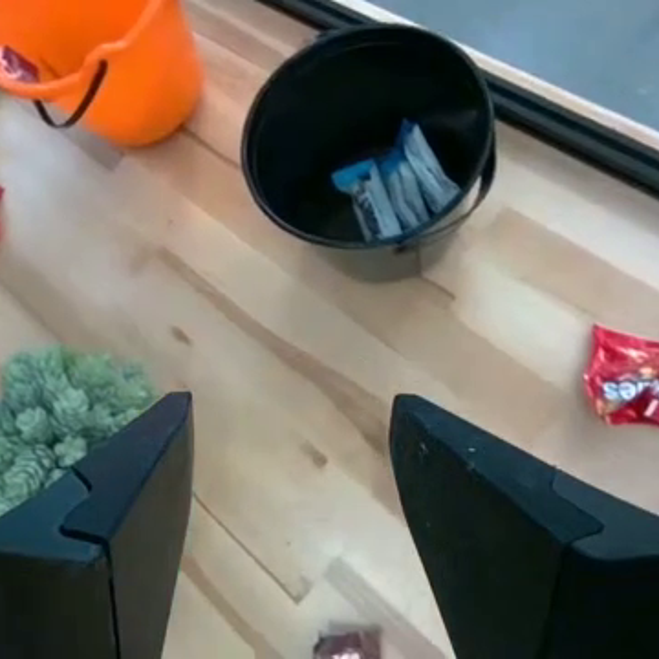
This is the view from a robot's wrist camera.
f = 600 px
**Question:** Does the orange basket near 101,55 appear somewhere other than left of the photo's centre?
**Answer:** no

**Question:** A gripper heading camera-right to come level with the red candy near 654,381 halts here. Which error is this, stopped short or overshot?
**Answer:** stopped short

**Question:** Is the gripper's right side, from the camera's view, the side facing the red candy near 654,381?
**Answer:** yes

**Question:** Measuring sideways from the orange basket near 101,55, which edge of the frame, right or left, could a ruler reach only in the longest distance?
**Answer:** right

